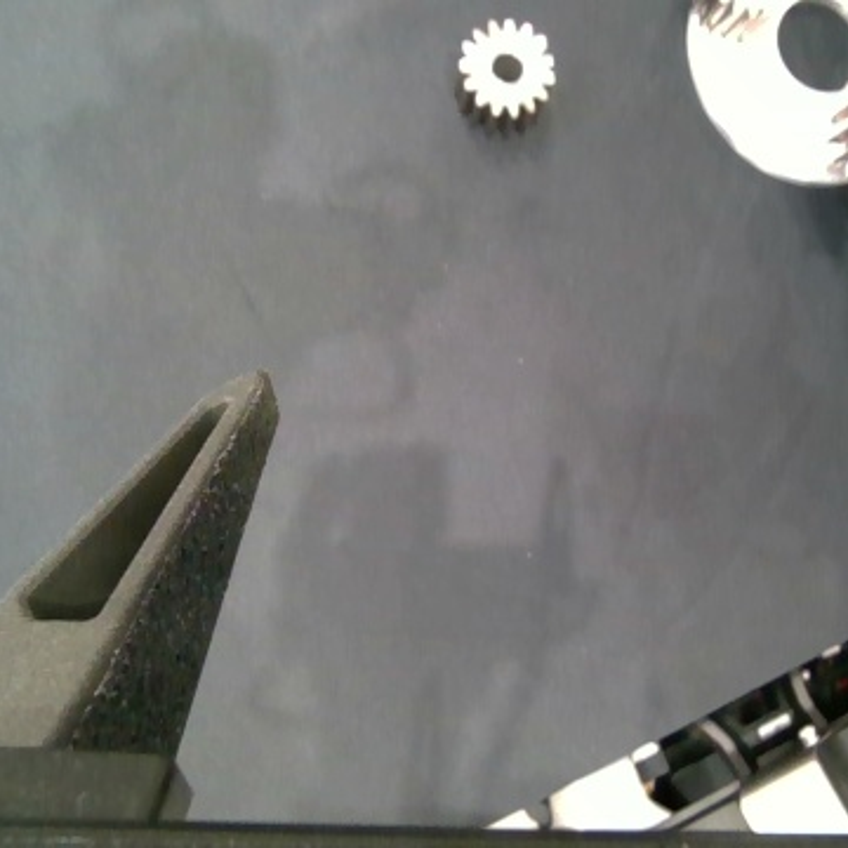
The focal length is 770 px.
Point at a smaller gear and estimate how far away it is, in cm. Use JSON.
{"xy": [505, 67], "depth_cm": 34.3}
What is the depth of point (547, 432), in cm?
36.3
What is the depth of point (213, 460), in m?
0.100
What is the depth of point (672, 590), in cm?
37.3
